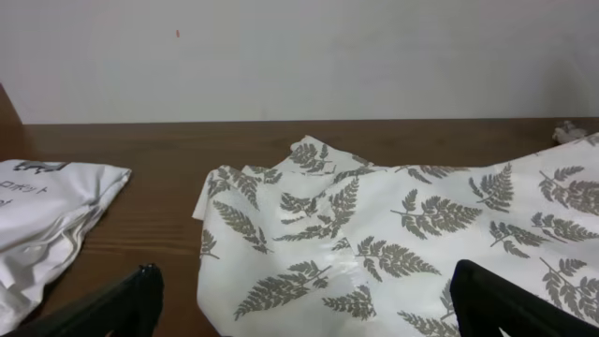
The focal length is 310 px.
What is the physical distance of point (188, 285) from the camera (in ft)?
0.939

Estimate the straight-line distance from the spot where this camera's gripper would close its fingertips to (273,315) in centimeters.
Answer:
14.0

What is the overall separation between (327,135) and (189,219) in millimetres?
297

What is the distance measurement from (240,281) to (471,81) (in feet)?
1.913

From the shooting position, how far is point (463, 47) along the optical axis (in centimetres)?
55.9

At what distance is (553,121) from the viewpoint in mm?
619

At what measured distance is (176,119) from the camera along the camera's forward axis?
0.616 m

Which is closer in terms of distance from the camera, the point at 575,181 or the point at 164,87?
the point at 575,181

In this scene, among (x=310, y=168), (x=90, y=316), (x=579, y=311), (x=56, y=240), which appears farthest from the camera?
(x=310, y=168)

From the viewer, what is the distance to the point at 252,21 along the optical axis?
1.728 feet

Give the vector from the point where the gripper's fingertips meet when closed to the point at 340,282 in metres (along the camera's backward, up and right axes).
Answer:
(-0.160, -0.062, 0.033)

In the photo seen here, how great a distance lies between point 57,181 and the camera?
1.256 feet

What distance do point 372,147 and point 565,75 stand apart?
17.10 inches

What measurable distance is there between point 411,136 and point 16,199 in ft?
1.900

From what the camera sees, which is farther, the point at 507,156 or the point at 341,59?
the point at 341,59

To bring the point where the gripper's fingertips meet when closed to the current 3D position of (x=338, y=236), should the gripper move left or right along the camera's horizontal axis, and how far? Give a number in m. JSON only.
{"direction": "right", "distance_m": 0.036}

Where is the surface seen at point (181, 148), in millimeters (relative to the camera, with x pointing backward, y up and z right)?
(-523, 36, -209)

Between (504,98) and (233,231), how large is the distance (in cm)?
61.9

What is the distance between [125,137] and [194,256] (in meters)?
0.359

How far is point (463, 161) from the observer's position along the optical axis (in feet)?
1.587

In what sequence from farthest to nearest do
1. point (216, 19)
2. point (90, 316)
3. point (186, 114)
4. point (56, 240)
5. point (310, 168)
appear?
point (186, 114) > point (216, 19) > point (310, 168) > point (56, 240) > point (90, 316)

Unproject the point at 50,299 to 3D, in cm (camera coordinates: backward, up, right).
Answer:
(-27.3, -11.8, -23.0)

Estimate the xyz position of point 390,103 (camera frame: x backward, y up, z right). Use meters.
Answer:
(-0.613, 0.133, 0.178)

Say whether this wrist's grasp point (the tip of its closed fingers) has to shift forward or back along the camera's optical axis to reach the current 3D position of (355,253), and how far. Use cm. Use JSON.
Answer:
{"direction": "forward", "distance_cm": 18.6}

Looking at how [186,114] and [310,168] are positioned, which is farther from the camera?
[186,114]

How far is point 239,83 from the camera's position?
1.913 ft

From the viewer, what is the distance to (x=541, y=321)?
6.0 cm
